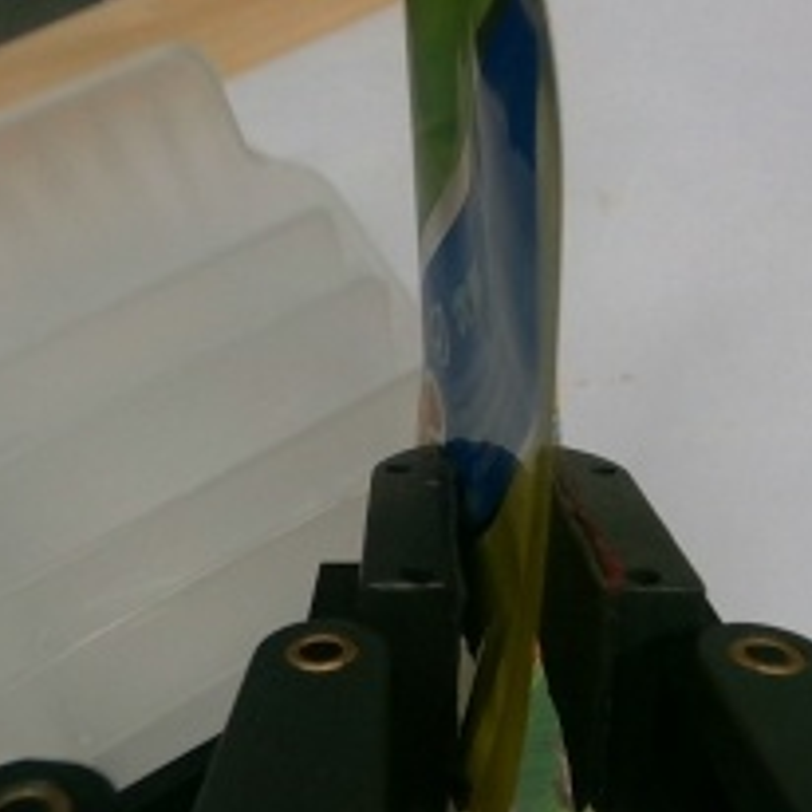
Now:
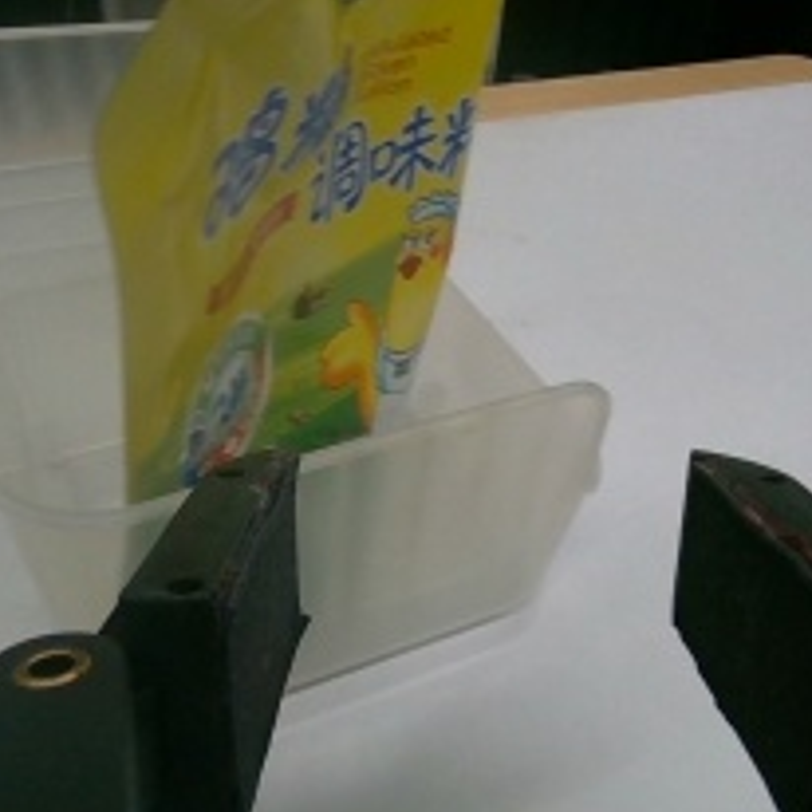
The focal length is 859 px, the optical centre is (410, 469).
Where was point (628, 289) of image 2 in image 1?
[765, 275]
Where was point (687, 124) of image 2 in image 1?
out of view
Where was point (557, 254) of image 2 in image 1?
[662, 222]
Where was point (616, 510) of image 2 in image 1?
hidden
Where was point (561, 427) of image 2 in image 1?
out of view
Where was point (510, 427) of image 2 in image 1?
out of view
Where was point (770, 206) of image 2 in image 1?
out of view
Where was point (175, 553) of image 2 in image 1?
on the gripper
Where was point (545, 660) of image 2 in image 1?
out of view
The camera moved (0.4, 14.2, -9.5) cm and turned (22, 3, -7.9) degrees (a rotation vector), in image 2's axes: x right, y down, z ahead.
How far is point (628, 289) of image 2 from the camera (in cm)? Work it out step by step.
In image 1: (765, 275)
Lens distortion: small
With the camera's turn undone = (765, 275) rotated by (-22, -3, 7.9) degrees = (713, 656)
Parallax in y = 656 − 289 = 367 px
Pixels from centre = 656 − 469 = 187 px
Depth = (focal length × move down − pixels from centre × move ahead) ÷ parallax = (859 × 14.2 − 187 × (-9.5)) ÷ 367 = (12197.8 − (-1776.5)) ÷ 367 = 13974.3 ÷ 367 = 38.1 cm
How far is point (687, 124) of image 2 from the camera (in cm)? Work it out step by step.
In image 1: out of view, so can't triangulate
Depth by eye ≈ 52.2 cm
